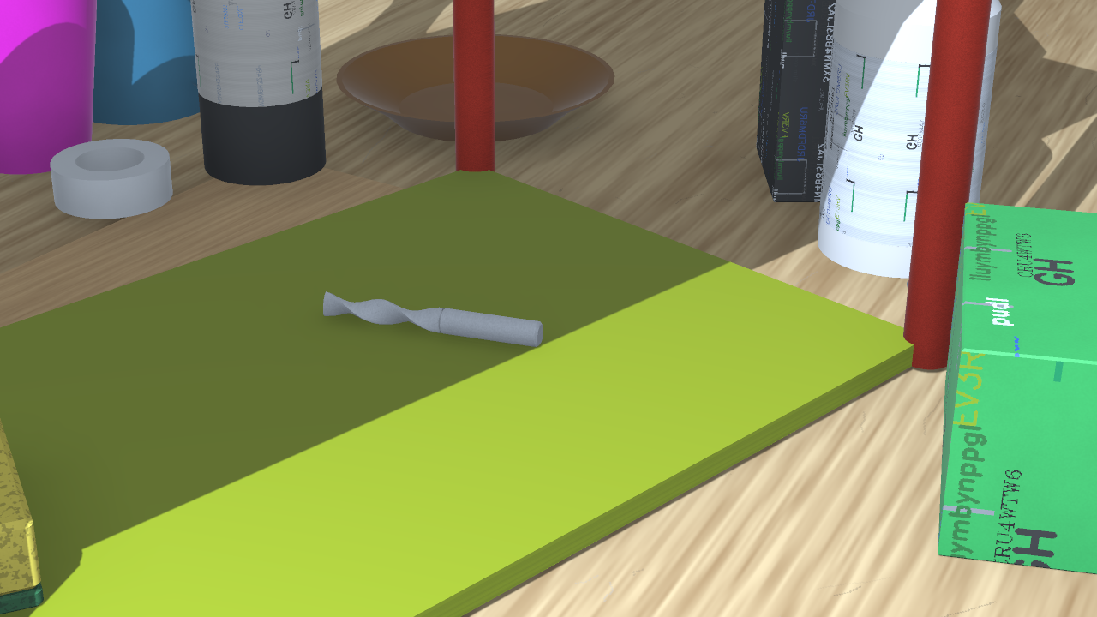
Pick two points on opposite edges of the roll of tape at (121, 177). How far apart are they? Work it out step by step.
Physical size ≈ 5.4 cm
Edge pixels: (52, 184), (171, 173)
Size in pixels = √((171 − 52)² + (184 − 173)²) = 120 px
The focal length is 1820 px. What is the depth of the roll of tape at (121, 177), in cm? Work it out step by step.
Distance from the camera = focal length × physical size ÷ size in pixels = 1820 × 5.4 ÷ 120 = 81.9 cm
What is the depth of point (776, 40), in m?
0.86
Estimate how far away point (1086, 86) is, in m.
1.02
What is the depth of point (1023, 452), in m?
0.57
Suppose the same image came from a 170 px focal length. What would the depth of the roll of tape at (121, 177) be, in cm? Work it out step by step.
Distance from the camera = focal length × physical size ÷ size in pixels = 170 × 5.4 ÷ 120 = 7.7 cm
